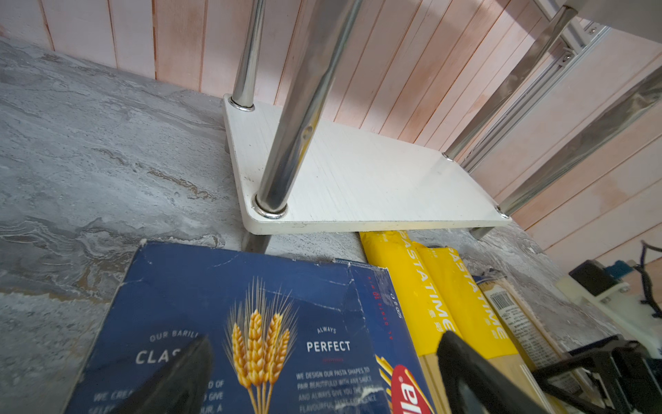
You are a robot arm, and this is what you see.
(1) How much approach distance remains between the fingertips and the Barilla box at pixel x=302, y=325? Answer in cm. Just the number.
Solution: 2.9
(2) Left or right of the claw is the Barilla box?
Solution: left
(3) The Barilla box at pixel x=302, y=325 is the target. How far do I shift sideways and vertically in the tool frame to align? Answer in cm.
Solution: 1.4 left, then 2.8 down
